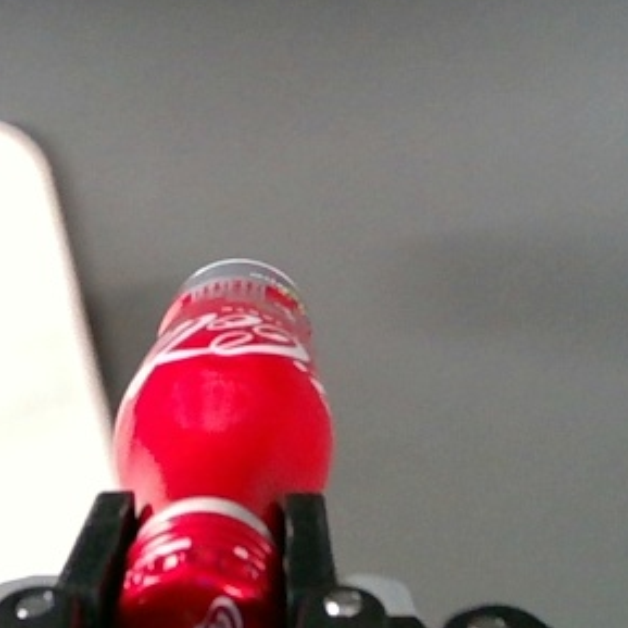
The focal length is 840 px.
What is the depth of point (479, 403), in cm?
44.7
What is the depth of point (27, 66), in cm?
42.5
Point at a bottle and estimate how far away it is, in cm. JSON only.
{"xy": [218, 418], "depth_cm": 15.5}
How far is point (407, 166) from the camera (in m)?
0.426
